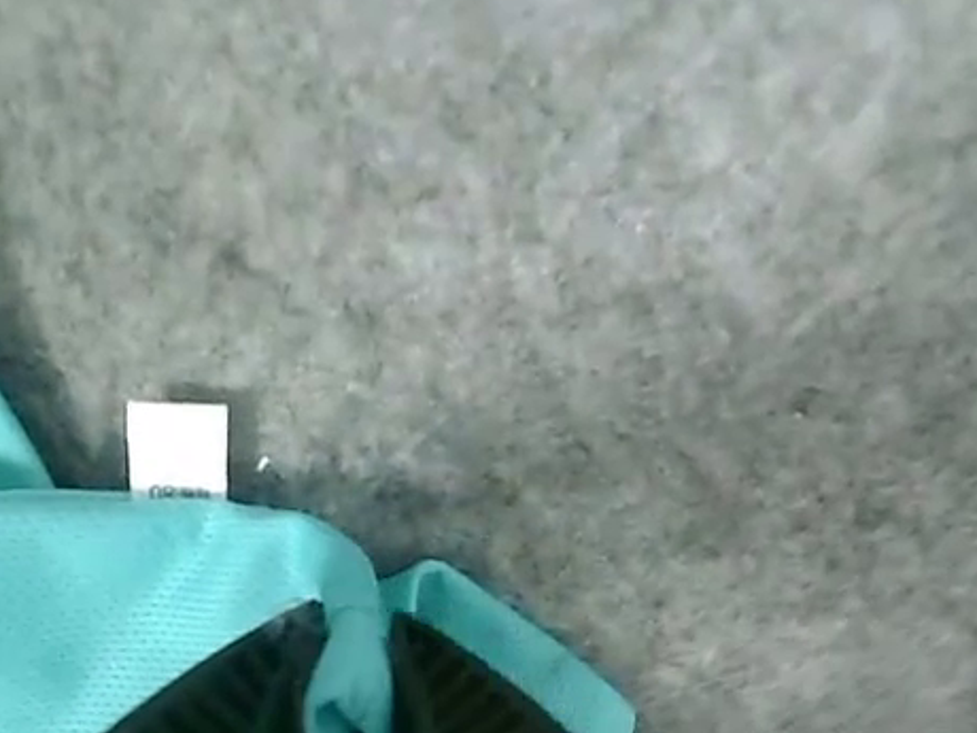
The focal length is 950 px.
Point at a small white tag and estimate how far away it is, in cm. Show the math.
Pixel: (177, 451)
Edge pixels: (126, 450), (228, 450)
Apparent span = 228 - 126 = 102 px
True span ≈ 1.4 cm
Distance = focal length * true span / apparent span = 950 * 1.4 / 102 = 13.0 cm
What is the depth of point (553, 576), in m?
0.148
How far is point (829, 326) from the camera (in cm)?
12.6
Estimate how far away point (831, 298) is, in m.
0.124
